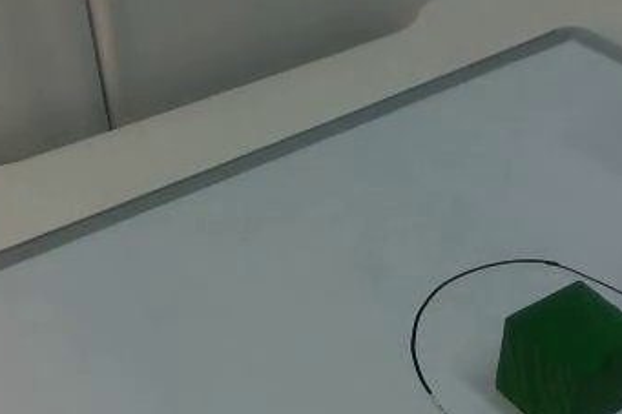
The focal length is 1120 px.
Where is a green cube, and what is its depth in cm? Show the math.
Location: (573, 354)
Opposite edges: (524, 411), (615, 306)
Apparent size = √((615 − 524)² + (411 − 306)²) = 139 px
Actual size ≈ 6.4 cm
Depth = focal length × actual size ÷ apparent size = 1120 × 6.4 ÷ 139 = 51.6 cm
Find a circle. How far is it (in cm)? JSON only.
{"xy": [456, 332], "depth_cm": 58.9}
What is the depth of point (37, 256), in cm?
64.9
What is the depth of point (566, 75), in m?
0.79
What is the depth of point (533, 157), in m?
0.71
